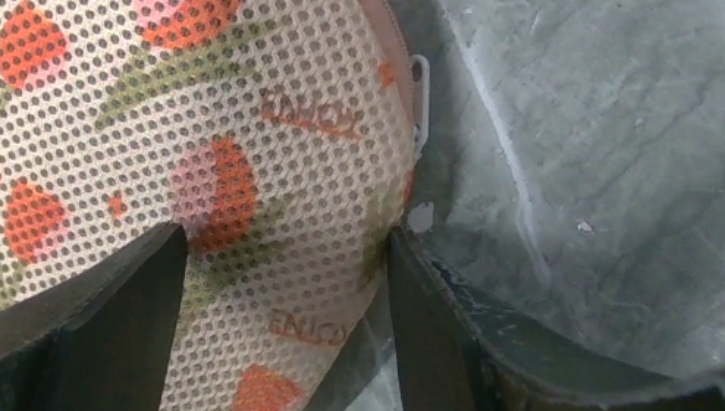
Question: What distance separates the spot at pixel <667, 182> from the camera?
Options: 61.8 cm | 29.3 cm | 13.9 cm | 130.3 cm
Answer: 13.9 cm

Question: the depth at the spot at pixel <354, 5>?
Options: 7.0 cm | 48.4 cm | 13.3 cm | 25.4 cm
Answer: 13.3 cm

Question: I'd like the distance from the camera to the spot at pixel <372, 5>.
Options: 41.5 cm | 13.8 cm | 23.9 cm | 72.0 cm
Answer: 13.8 cm

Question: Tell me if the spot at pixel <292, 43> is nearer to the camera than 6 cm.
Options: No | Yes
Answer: No

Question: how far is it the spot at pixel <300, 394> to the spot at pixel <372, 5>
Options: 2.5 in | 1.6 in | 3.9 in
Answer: 3.9 in

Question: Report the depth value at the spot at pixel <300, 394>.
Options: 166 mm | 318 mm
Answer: 166 mm

